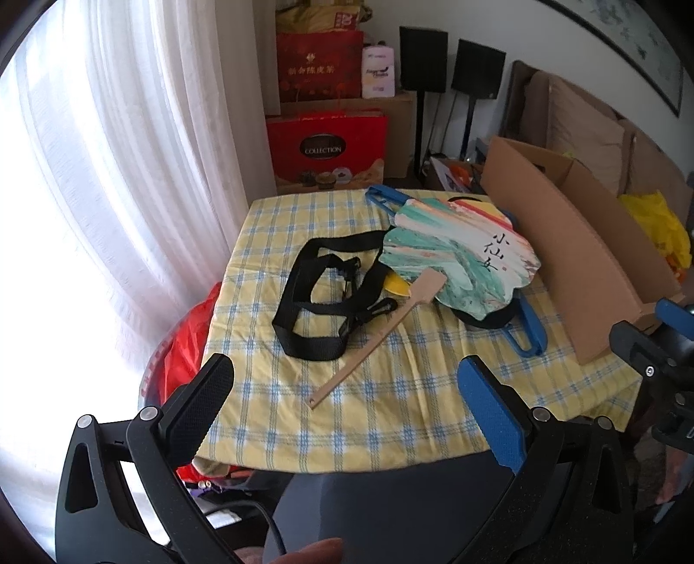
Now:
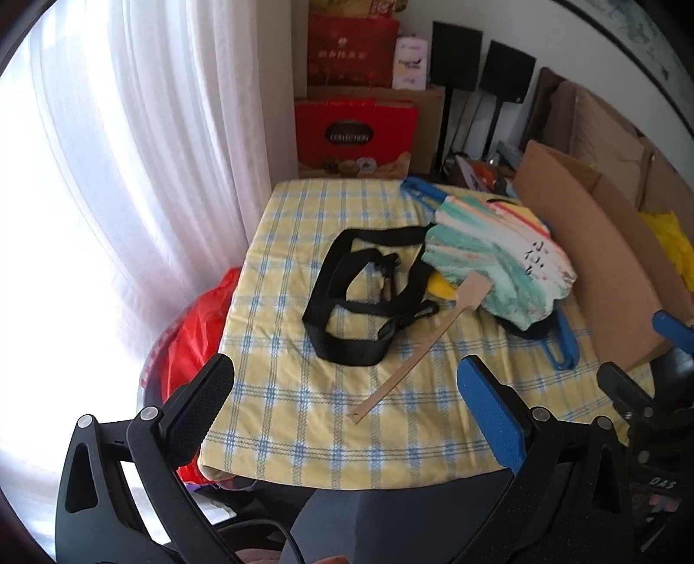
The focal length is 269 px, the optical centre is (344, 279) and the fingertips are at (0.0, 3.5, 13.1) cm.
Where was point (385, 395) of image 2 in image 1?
[338, 384]
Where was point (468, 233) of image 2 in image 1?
[426, 232]
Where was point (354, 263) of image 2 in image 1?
[313, 269]
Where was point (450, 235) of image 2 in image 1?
[408, 236]
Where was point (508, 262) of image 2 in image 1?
[465, 256]
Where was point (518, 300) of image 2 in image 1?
[475, 291]
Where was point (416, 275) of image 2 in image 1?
[372, 276]
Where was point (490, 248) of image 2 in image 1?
[448, 245]
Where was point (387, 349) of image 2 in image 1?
[346, 345]
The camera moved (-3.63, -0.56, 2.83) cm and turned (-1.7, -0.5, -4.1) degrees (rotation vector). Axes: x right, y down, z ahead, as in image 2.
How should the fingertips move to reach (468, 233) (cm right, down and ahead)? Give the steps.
In image 1: (426, 232)
Lens distortion: too large to triangulate
Depth ≈ 28.0 cm
Right of the camera ≈ 14.1 cm
Down from the camera ≈ -5.3 cm
Offset = (right, down, depth) − fingertips = (14.1, -5.3, 28.0) − (0.0, 3.5, 13.1) = (14.1, -8.8, 14.9) cm
Between the fingers? no
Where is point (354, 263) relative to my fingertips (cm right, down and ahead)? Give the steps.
In image 1: (313, 269)
Lens distortion: small
Without the rotation = (313, 269) rotated by (1.7, 0.5, 4.1) degrees = (316, 259)
Shift in x = 316 − 354 = -38 px
Pixels from centre = 316 − 344 = -28 px
Depth = (focal length × move right − pixels from centre × move ahead) / shift = (269 × (-3.63) − (-28) × 2.83) / (-38) = (-976.47 − (-79.24)) / (-38) = -897.23 / (-38) = 23.6 cm
Right of the camera = (x − centre x) × depth / focal length = (354 − 344) × 23.6 / 269 = 0.9 cm
Down from the camera = (y − centre y) × depth / focal length = (263 − 279) × 23.6 / 269 = -1.4 cm
Offset = (right, down, depth) − fingertips = (0.9, -1.4, 23.6) − (0.0, 3.5, 13.1) = (0.9, -4.9, 10.5) cm
Between the fingers? no
